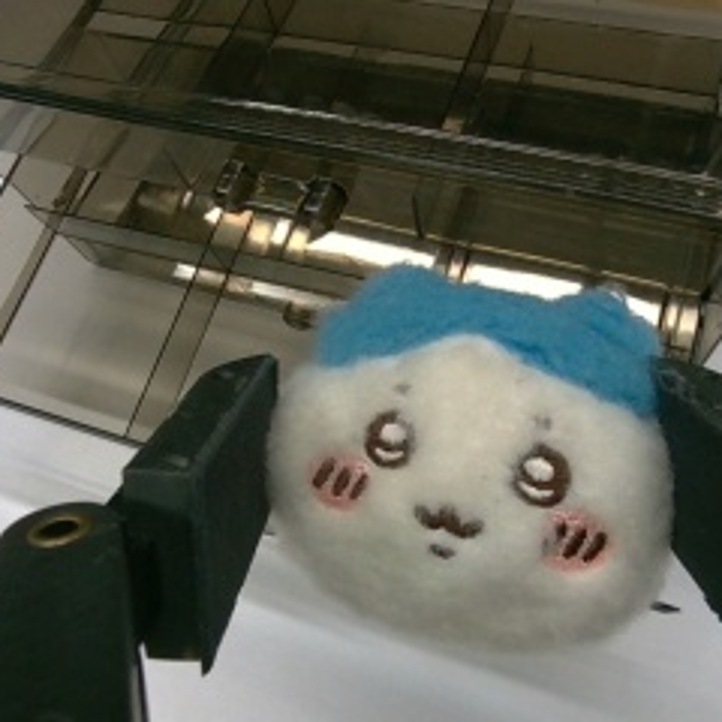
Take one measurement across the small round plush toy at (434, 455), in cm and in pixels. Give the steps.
Real span ≈ 5.1 cm
Edge pixels: (271, 435), (668, 485)
Apparent span = √((668 - 271)² + (485 - 435)²) = 400 px
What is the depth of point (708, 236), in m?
0.133
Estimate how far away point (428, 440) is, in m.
0.075
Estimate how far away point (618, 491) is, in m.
0.076
